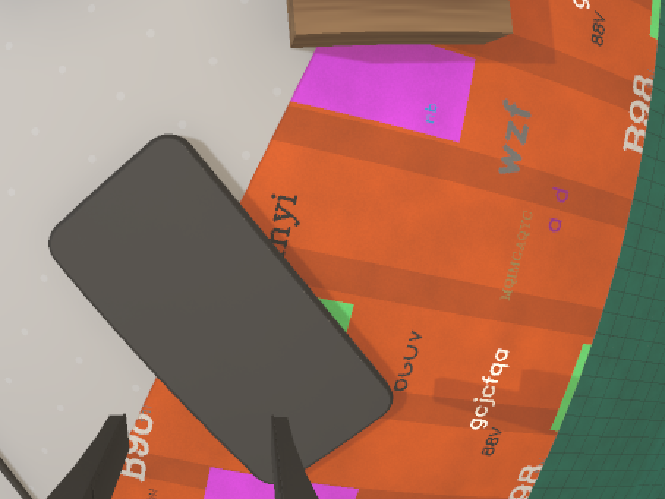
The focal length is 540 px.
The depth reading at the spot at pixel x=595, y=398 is 1013mm.
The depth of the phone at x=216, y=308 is 212mm.
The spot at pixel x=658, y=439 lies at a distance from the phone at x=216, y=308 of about 1278mm.
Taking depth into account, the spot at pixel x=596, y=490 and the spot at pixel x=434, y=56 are 1225mm apart.
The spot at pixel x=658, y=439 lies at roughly 1075mm from the camera.
